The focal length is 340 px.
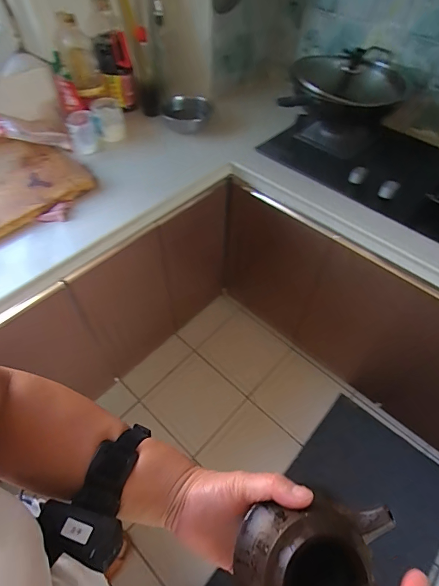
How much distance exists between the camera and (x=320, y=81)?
3.311 ft

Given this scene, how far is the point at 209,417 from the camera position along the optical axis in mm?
1343

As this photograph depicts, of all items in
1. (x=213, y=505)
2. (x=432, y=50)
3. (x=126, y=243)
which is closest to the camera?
(x=213, y=505)

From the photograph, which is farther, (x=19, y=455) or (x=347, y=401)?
(x=347, y=401)

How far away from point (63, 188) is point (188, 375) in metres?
0.85

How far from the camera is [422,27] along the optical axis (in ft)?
3.31

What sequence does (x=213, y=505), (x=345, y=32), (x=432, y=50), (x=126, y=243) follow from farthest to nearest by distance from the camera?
(x=345, y=32) → (x=432, y=50) → (x=126, y=243) → (x=213, y=505)

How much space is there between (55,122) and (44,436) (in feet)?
3.33

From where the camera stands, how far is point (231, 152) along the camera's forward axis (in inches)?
42.43

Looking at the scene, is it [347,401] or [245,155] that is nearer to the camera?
[245,155]

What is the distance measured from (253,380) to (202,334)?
0.968ft

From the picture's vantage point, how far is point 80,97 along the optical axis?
1024mm

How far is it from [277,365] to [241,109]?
3.127ft

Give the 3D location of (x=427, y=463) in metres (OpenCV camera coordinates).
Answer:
(0.750, 0.612, 1.237)

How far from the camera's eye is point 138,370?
140.3cm

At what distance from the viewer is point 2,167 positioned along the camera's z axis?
0.92 m

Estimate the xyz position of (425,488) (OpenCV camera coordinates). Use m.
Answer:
(0.723, 0.685, 1.206)

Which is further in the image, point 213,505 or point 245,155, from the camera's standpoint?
point 245,155

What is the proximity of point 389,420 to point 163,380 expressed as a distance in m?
0.90

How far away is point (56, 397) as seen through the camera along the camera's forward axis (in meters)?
0.33

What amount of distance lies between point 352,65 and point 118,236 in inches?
31.75

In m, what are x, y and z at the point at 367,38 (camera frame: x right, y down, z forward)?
(0.480, -0.826, 1.113)

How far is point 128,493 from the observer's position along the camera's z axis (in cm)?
30.5
